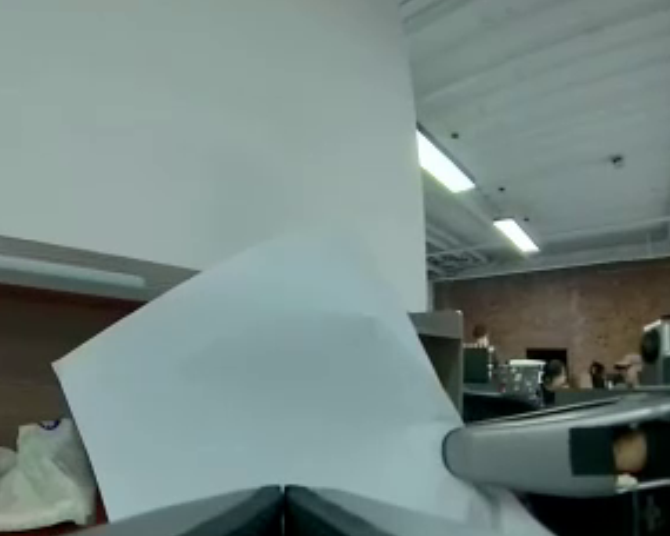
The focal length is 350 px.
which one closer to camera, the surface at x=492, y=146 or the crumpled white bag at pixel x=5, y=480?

The crumpled white bag at pixel x=5, y=480.

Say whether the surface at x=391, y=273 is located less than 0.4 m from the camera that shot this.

No.

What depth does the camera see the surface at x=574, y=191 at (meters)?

3.2 m.

